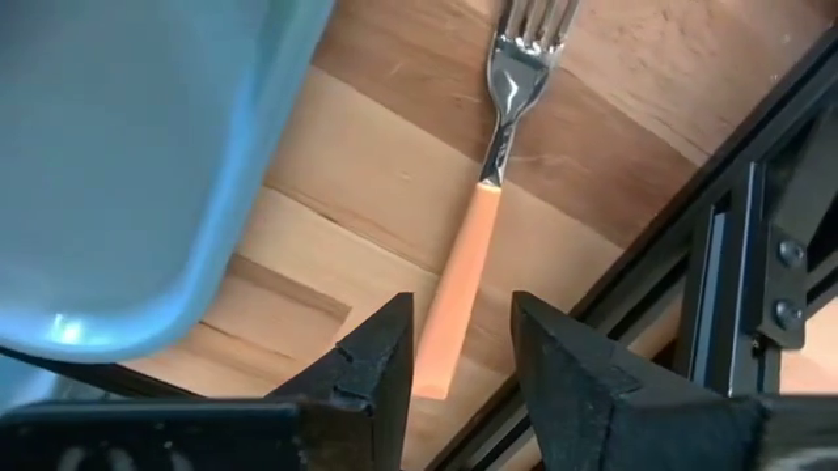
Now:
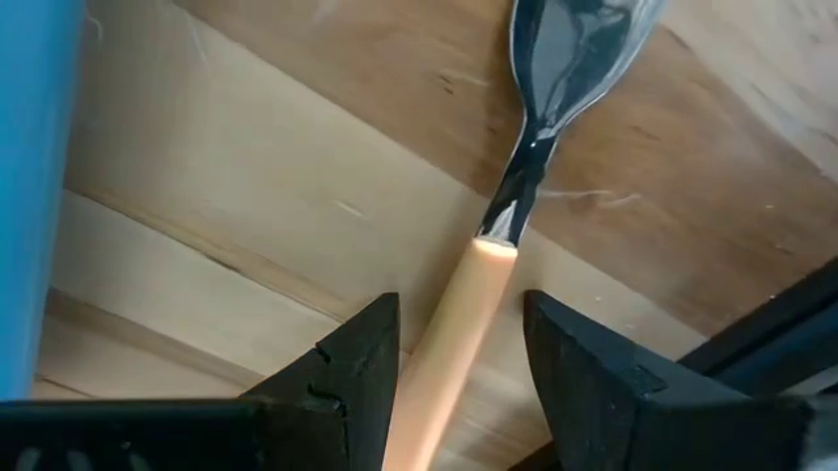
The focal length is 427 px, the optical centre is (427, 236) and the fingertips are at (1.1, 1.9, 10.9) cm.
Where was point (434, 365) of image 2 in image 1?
[453, 289]
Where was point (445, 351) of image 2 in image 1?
[461, 275]
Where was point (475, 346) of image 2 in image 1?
[481, 264]
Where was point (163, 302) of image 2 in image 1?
[287, 250]
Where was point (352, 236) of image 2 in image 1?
[407, 193]
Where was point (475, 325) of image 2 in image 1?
[480, 248]
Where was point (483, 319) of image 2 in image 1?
[485, 240]
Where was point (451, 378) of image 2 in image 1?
[465, 298]
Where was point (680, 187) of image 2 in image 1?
[587, 151]
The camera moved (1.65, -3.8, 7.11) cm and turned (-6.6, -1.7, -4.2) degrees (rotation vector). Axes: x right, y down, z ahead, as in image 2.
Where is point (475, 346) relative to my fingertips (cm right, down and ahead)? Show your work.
In image 1: (481, 264)
Lens distortion: small
Without the rotation = (481, 264) rotated by (6.6, 1.7, 4.2) degrees = (493, 219)
Parallax in y = 219 - 346 = -127 px
Pixels from centre = 219 - 236 = -17 px
Depth = (focal length × move down - pixels from centre × move ahead) / parallax = (427 × (-3.8) - (-17) × 7.11) / (-127) = (-1622.6 - (-120.87)) / (-127) = -1501.73 / (-127) = 11.8 cm
Right of the camera = (x - centre x) × depth / focal length = (475 - 427) × 11.8 / 427 = 1.3 cm
Down from the camera = (y - centre y) × depth / focal length = (346 - 236) × 11.8 / 427 = 3.0 cm
From the fingertips = (right, down, depth) - fingertips = (1.3, 3.0, 11.8) - (1.1, 1.9, 10.9) = (0.2, 1.1, 0.9) cm
Would closing now pinch that exact spot? maybe
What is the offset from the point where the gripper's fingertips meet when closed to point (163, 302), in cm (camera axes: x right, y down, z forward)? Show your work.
In image 1: (287, 250)
Lens distortion: small
Without the rotation = (287, 250) rotated by (6.6, 1.7, 4.2) degrees = (301, 191)
Parallax in x = 301 - 163 = 138 px
Pixels from centre = 301 - 427 = -126 px
Depth = (focal length × move right - pixels from centre × move ahead) / parallax = (427 × 1.65 - (-126) × 7.11) / 138 = (704.55 - (-895.86)) / 138 = 1600.41 / 138 = 11.6 cm
Right of the camera = (x - centre x) × depth / focal length = (163 - 427) × 11.6 / 427 = -7.2 cm
Down from the camera = (y - centre y) × depth / focal length = (302 - 236) × 11.6 / 427 = 1.8 cm
From the fingertips = (right, down, depth) - fingertips = (-7.2, 1.8, 11.6) - (1.1, 1.9, 10.9) = (-8.3, -0.1, 0.7) cm
Would closing now pinch that exact spot? no
